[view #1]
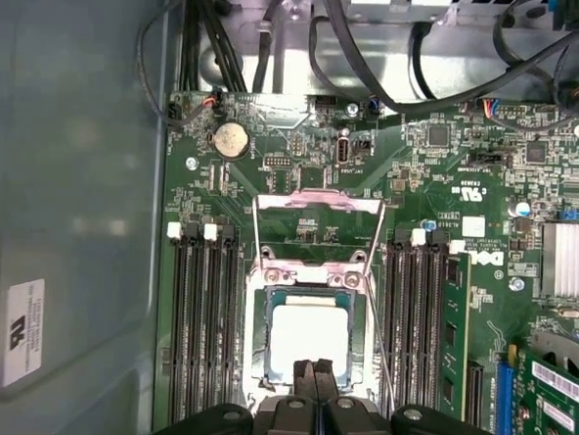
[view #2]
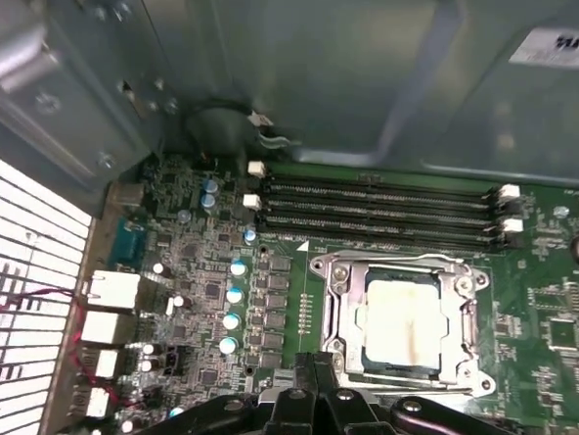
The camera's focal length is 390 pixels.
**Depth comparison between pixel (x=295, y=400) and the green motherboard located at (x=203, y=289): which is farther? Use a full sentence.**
Of the two, pixel (x=295, y=400) and the green motherboard located at (x=203, y=289), the farther is the green motherboard located at (x=203, y=289).

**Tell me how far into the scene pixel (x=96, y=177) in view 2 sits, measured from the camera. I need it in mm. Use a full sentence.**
Pixel (x=96, y=177) in view 2 lies at roughly 180 mm from the camera.

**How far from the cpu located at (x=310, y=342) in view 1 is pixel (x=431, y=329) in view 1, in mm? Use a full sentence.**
A string stretched from pixel (x=431, y=329) in view 1 to the cpu located at (x=310, y=342) in view 1 would measure 71 mm.

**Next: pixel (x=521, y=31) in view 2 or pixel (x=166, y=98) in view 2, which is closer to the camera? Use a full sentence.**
From the camera's viewpoint, the closer of pixel (x=521, y=31) in view 2 and pixel (x=166, y=98) in view 2 is pixel (x=521, y=31) in view 2.

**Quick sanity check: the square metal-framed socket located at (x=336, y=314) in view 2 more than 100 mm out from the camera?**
Yes.

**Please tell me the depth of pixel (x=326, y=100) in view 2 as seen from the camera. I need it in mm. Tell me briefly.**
Pixel (x=326, y=100) in view 2 sits 190 mm from the camera.

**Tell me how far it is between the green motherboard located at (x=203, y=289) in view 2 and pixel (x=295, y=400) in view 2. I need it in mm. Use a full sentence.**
The straight-line distance between the green motherboard located at (x=203, y=289) in view 2 and pixel (x=295, y=400) in view 2 is 131 mm.

